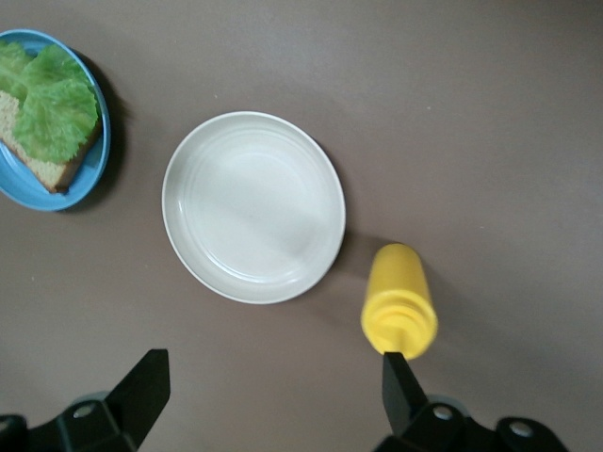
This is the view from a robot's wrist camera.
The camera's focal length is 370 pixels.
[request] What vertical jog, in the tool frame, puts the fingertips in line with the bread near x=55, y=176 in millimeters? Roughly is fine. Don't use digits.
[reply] up eighty-nine millimetres
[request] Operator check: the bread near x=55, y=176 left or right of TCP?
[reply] left
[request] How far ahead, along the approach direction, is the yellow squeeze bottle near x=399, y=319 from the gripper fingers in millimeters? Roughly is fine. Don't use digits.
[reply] sixty-two millimetres
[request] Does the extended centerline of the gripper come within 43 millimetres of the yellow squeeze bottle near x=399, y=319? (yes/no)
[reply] no
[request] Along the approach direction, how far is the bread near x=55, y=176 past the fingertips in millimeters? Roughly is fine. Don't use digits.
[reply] two hundred seventy-seven millimetres
